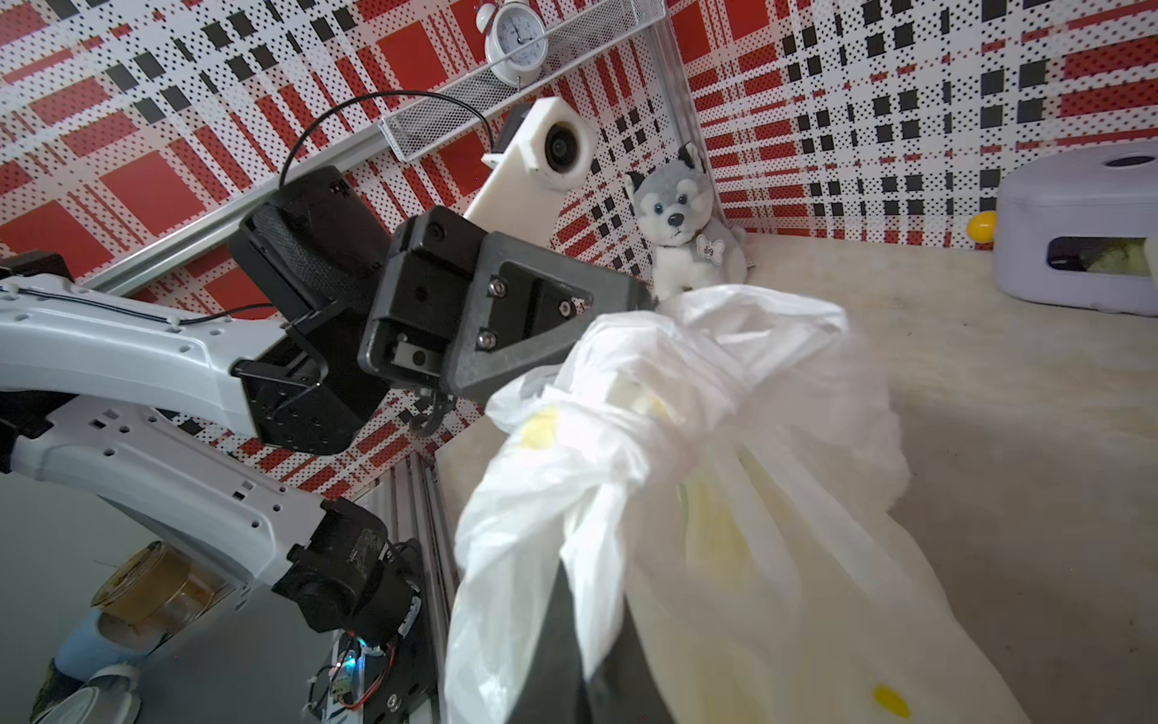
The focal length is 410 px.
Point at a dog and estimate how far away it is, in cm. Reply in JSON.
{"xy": [697, 252], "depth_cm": 60.4}
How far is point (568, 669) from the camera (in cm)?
6.2
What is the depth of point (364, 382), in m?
0.25
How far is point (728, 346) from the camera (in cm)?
10.9
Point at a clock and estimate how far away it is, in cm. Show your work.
Pixel: (512, 28)
Edge pixels: (485, 51), (545, 33)
Apparent span = √((545 - 485)² + (51 - 33)²) = 63 px
Actual span ≈ 8.5 cm
Distance from the camera = focal length × actual span / apparent span = 410 × 8.5 / 63 = 55.3 cm
